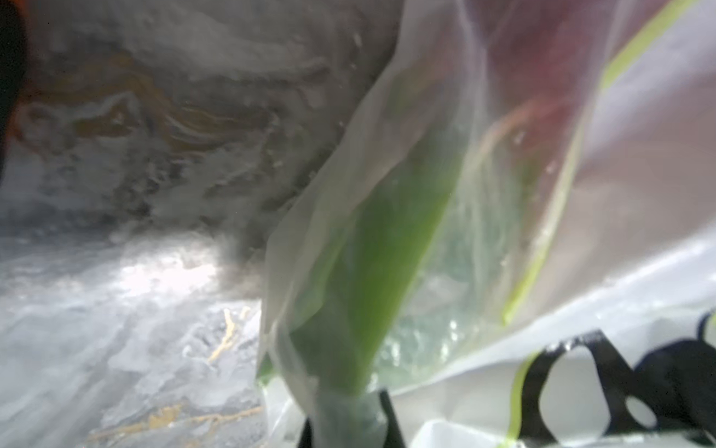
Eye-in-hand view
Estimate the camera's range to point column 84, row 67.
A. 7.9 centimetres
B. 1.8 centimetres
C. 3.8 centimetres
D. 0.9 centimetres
A
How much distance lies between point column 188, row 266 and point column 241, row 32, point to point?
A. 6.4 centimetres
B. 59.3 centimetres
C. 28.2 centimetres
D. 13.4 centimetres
A
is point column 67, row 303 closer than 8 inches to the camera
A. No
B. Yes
B
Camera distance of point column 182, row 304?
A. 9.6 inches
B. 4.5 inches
B
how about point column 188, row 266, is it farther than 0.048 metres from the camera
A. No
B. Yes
B
